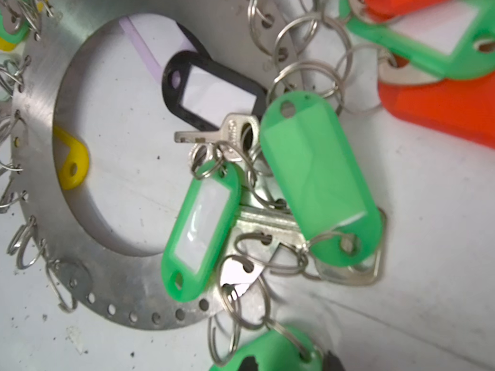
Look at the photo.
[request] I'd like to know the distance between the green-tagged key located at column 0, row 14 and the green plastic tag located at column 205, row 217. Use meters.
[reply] 0.157 m
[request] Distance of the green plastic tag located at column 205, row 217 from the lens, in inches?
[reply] About 4.3 in.
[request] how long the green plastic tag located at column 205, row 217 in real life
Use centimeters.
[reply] 5.3 cm or so.
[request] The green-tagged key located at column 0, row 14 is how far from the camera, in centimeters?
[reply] Estimated at 16.0 cm.
